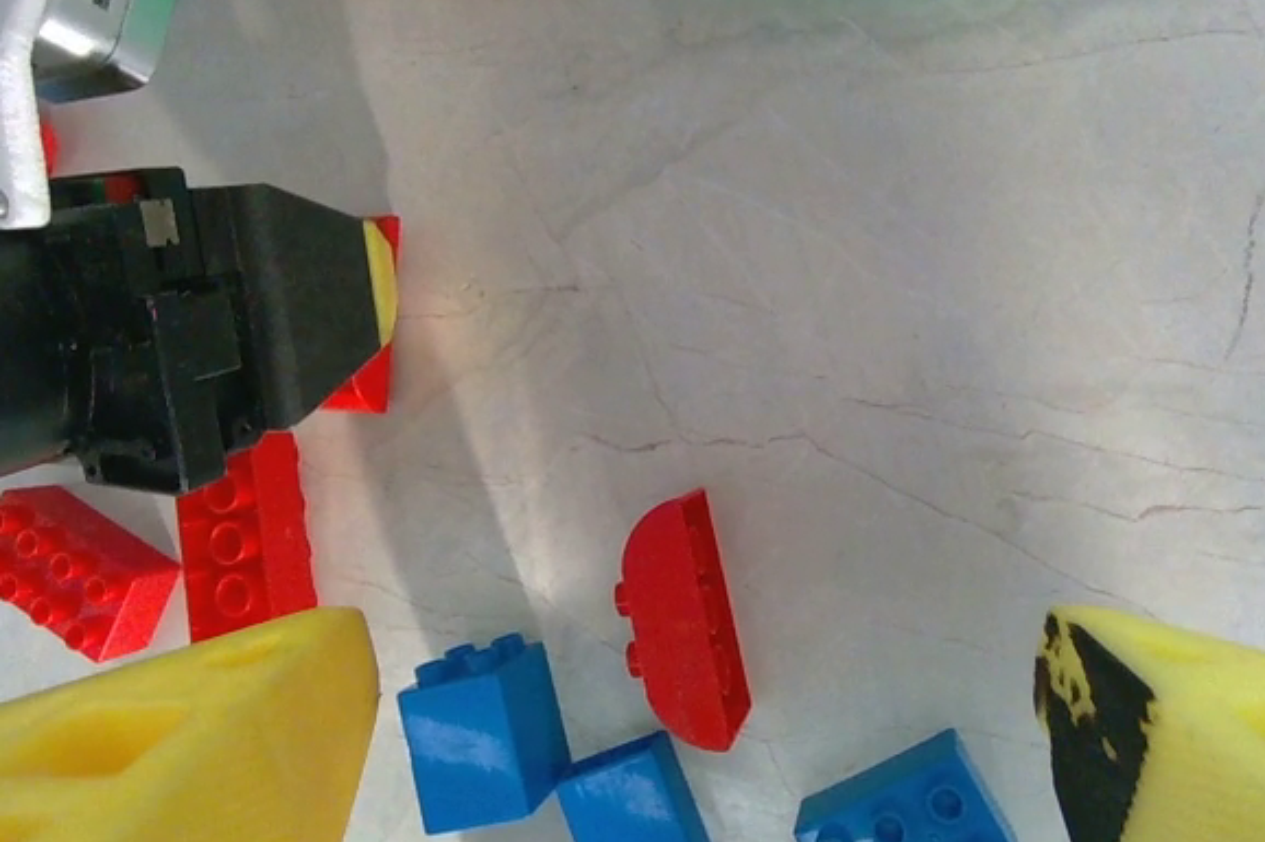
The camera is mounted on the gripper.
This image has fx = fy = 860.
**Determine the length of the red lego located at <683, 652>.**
I'd guess 6.0 centimetres.

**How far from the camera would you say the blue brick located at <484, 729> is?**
About 22.9 centimetres.

